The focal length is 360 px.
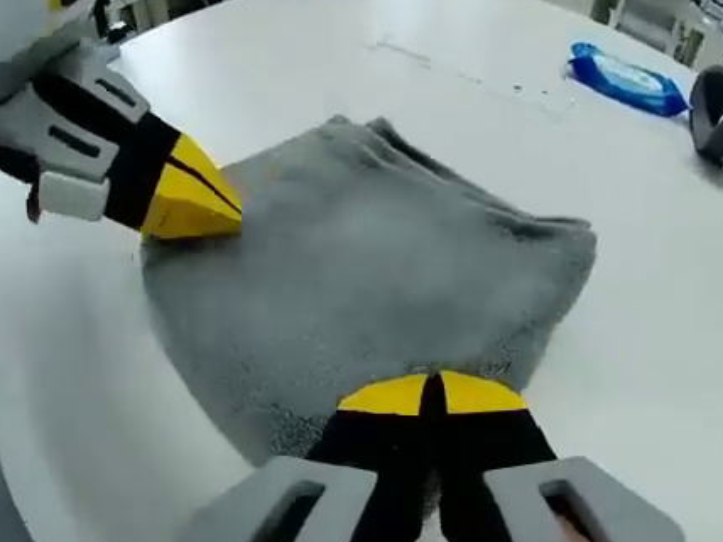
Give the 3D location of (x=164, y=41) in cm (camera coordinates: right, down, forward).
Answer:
(-37.0, -37.4, 46.4)

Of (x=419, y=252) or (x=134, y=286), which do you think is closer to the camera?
(x=419, y=252)

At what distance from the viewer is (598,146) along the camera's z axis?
0.265 meters

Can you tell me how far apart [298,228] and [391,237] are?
4.9cm

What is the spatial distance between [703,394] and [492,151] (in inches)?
9.53

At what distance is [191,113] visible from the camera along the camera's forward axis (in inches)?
12.02

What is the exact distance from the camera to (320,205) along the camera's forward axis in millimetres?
185

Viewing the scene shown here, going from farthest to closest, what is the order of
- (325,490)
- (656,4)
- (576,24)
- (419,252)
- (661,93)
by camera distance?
1. (656,4)
2. (576,24)
3. (661,93)
4. (419,252)
5. (325,490)

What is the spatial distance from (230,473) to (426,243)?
141 millimetres

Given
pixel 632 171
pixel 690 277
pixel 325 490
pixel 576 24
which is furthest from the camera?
pixel 576 24

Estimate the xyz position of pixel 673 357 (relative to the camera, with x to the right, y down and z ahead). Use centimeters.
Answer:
(18.2, 6.3, 15.1)

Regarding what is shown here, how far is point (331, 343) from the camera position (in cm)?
14.0

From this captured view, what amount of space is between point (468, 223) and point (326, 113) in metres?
0.198

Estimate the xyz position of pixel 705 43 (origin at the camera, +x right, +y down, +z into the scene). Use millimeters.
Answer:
(2046, -1317, 1043)

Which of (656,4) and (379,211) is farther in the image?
(656,4)

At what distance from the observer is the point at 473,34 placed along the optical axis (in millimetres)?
419

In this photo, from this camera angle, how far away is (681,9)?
104.2 cm

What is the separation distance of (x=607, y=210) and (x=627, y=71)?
0.295 metres

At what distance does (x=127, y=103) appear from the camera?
0.133 metres

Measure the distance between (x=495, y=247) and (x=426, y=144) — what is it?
149mm

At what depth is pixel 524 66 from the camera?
35.9 centimetres

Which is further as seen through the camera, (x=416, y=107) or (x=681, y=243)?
(x=416, y=107)

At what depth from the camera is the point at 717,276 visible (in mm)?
177
